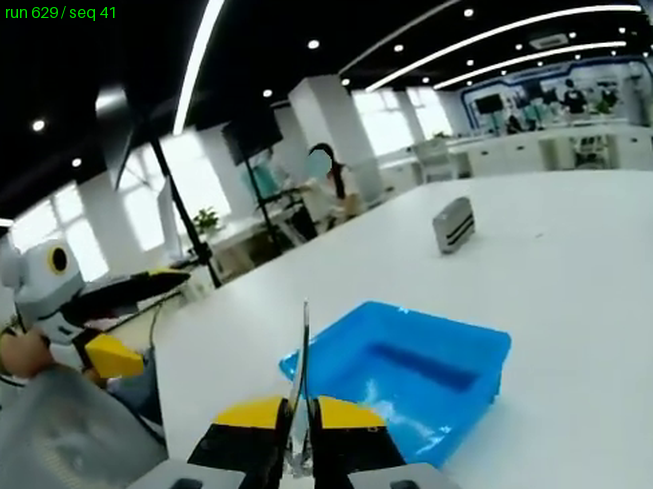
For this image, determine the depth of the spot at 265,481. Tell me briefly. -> The spot at 265,481 sits about 47mm away.
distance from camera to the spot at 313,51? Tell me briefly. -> The camera is 3174mm from the spot at 313,51.
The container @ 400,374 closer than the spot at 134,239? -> Yes
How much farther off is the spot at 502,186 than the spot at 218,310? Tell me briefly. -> 177mm farther.
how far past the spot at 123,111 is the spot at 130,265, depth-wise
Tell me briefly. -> Around 2833mm, I think.
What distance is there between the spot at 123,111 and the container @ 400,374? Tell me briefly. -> approx 824mm
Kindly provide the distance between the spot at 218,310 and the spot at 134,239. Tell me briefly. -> About 3799mm, straight-line.
